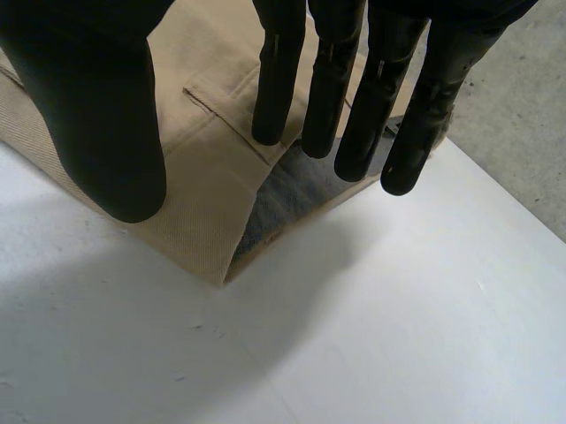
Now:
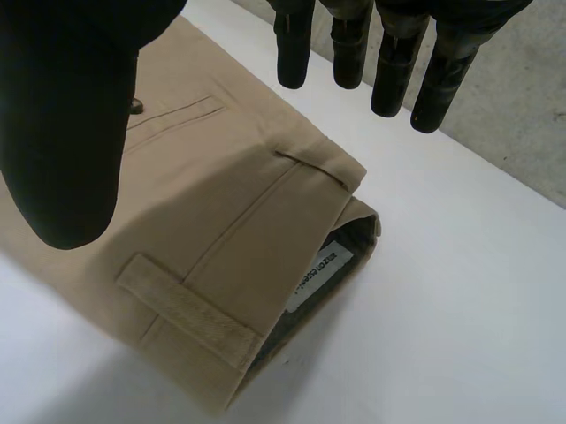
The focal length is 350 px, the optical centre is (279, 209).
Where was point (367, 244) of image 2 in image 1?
moved
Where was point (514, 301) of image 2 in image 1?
[535, 346]
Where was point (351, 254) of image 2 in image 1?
moved
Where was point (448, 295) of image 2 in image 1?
[453, 314]
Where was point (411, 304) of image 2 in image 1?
[403, 309]
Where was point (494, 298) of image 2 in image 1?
[511, 334]
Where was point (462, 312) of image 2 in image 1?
[467, 338]
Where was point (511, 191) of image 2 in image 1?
[540, 234]
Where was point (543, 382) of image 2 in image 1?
out of view
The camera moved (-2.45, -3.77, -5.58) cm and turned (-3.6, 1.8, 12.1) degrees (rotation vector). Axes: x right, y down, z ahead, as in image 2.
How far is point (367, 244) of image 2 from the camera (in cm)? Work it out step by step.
Same point in image 1: it moved, so can't triangulate
Estimated depth ≈ 23.8 cm
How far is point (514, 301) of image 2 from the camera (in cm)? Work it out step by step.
Same point in image 1: (535, 346)
Lens distortion: small
Without the rotation = (535, 346) rotated by (3.6, -1.8, -12.1) degrees = (534, 266)
Parallax in y = 266 − 301 = -35 px
Pixels from centre = 266 − 209 = 57 px
Depth = (focal length × move down − pixels from centre × move ahead) / parallax = (350 × (-3.77) − 57 × (-5.58)) / (-35) = (-1319.5 − (-318.06)) / (-35) = -1001.44 / (-35) = 28.6 cm
